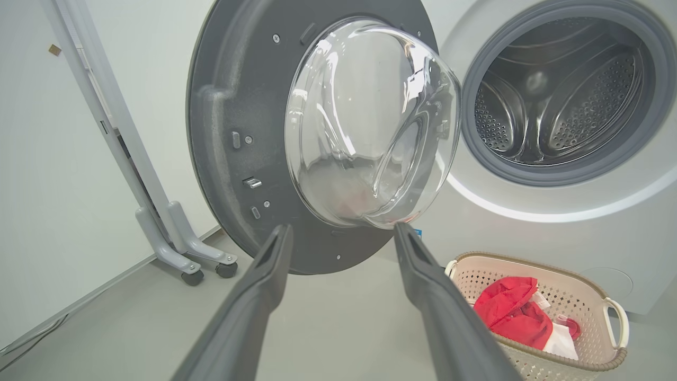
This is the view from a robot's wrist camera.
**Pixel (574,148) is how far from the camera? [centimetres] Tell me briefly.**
The camera is separated from pixel (574,148) by 46.7 centimetres.

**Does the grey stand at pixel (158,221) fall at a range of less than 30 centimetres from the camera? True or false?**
False

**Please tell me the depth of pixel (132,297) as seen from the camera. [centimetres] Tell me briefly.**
The camera sees pixel (132,297) at a depth of 64.6 centimetres.

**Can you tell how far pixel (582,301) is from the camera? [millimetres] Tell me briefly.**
Pixel (582,301) is at a depth of 425 millimetres.

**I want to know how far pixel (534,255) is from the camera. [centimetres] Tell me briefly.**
Seen from the camera, pixel (534,255) lies at a depth of 57.5 centimetres.

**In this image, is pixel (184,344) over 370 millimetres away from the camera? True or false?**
True

